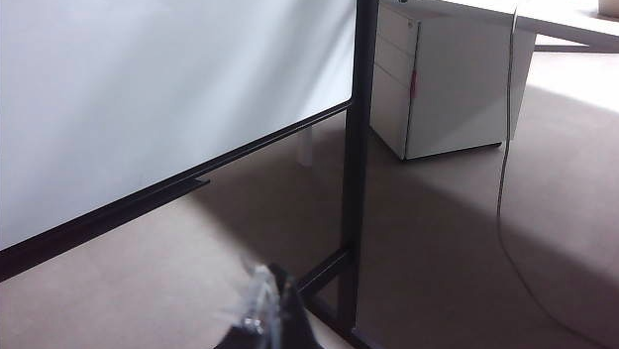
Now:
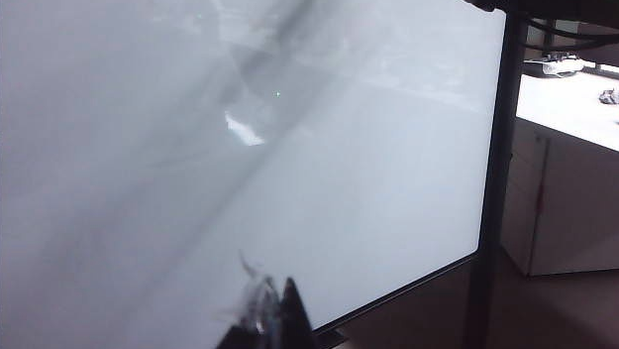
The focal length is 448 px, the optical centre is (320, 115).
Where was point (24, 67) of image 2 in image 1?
out of view
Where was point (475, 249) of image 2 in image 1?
[349, 98]
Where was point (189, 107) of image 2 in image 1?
out of view
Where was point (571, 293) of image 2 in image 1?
[442, 170]
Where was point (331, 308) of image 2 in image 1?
[187, 153]
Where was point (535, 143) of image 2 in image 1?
[407, 29]
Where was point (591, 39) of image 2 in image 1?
moved
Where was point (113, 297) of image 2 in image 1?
out of view
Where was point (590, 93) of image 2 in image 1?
out of view
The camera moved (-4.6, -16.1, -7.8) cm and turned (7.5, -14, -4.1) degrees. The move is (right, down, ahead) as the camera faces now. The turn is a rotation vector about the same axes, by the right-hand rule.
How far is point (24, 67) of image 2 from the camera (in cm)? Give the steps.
In image 1: out of view, so can't triangulate
Depth ≈ 34.4 cm
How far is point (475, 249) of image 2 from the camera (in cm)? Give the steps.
In image 1: (349, 98)
Lens distortion: small
Without the rotation = (349, 98) rotated by (-7.5, 14, 4.1) degrees = (462, 164)
Disparity in y = 164 − 249 = -85 px
Pixels from centre = 164 − 115 = 49 px
Depth = (focal length × move down − pixels from centre × move ahead) ÷ disparity = (448 × (-16.1) − 49 × (-7.8)) ÷ (-85) = (-7212.8 − (-382.2)) ÷ (-85) = -6830.6 ÷ (-85) = 80.4 cm
